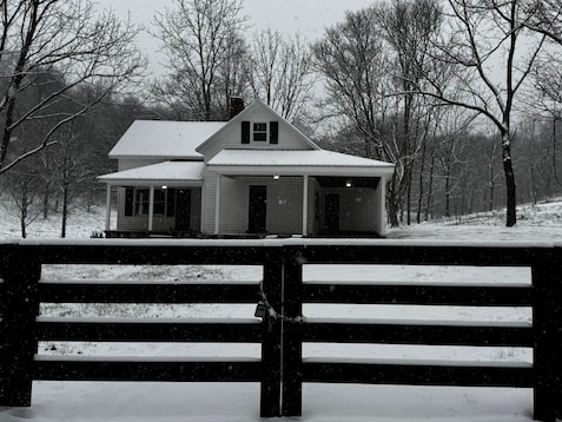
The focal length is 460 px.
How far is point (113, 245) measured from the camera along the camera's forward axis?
3.63 metres

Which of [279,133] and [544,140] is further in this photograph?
[544,140]

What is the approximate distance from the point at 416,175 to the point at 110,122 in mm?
38021

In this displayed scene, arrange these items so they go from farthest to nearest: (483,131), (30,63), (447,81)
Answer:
(483,131), (447,81), (30,63)

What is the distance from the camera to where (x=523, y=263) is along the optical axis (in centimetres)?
338

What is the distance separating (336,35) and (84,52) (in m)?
19.9

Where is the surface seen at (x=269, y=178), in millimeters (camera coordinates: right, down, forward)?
(-557, -1622, 23005)

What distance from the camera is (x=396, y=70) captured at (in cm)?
3005

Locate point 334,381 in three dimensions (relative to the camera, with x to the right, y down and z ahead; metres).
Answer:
(0.40, 1.26, 3.49)

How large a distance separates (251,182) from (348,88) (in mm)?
13715

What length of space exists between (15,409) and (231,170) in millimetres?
16754

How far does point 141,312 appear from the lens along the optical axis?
780 centimetres

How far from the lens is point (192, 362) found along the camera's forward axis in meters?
3.58

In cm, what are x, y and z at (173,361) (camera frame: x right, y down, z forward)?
(-80, 112, 360)

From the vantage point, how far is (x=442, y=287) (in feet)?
11.1

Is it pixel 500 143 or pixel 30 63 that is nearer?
pixel 30 63

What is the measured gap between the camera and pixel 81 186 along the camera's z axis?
40.8 meters

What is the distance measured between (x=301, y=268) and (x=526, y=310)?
5625 mm

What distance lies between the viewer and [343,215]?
26.2 m

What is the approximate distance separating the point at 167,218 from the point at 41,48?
10.1m

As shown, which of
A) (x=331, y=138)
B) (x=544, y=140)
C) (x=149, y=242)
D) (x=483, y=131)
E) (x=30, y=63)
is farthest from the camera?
(x=544, y=140)

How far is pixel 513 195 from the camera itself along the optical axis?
22581 millimetres

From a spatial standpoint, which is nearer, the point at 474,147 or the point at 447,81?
the point at 447,81
